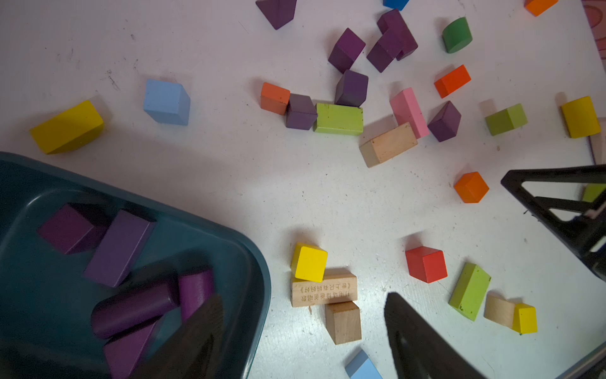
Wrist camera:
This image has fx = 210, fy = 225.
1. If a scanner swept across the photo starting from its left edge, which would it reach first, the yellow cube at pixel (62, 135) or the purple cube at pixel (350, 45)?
the yellow cube
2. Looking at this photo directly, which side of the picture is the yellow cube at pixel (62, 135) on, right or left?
left
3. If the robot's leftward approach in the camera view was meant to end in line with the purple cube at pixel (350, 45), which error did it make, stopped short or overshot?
overshot
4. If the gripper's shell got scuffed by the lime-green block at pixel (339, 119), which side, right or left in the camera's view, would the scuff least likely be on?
left
